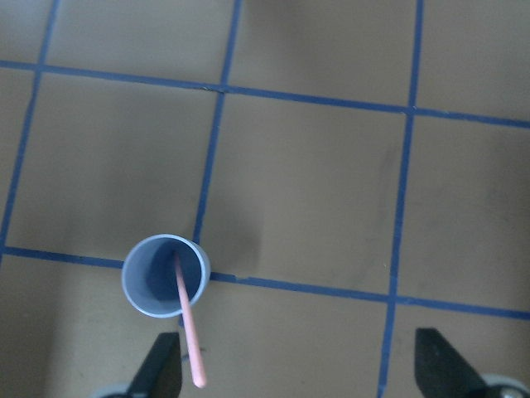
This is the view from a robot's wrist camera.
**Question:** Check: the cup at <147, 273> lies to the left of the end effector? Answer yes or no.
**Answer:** Yes.

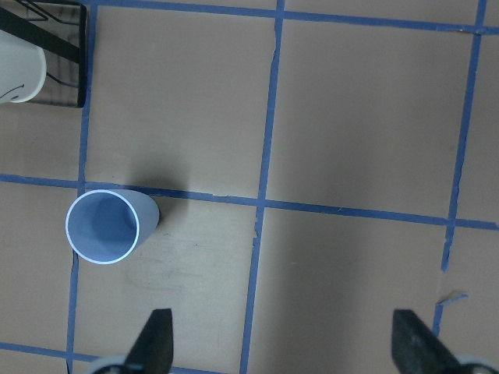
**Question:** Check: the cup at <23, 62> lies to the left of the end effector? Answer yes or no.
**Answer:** Yes.

